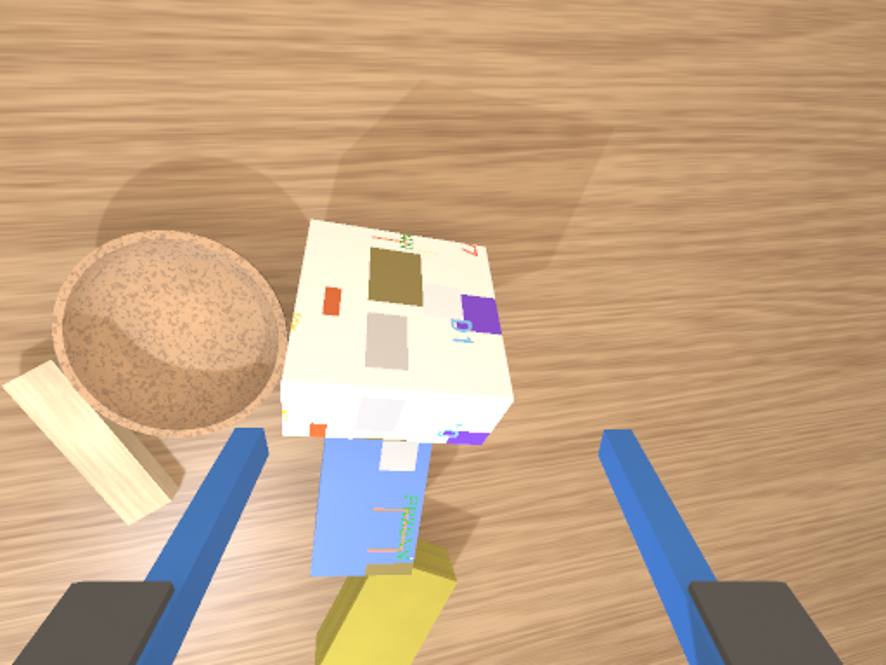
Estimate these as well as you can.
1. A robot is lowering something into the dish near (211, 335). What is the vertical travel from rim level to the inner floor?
1 inch.
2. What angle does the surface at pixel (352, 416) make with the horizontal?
39°.
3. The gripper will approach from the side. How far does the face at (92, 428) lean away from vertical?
90°.
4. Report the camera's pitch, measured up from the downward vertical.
17°.
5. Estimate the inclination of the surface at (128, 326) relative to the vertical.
90°.
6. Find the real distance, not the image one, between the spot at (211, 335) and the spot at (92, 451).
3 inches.
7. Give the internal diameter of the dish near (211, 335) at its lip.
4 inches.
